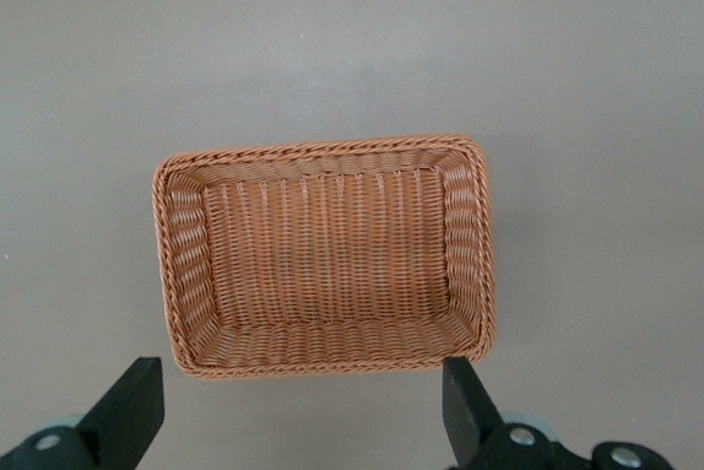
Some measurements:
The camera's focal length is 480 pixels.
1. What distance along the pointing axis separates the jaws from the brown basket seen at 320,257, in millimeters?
379 millimeters.
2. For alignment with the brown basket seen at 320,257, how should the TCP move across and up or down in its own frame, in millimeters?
Left 5 millimeters, down 50 millimeters.
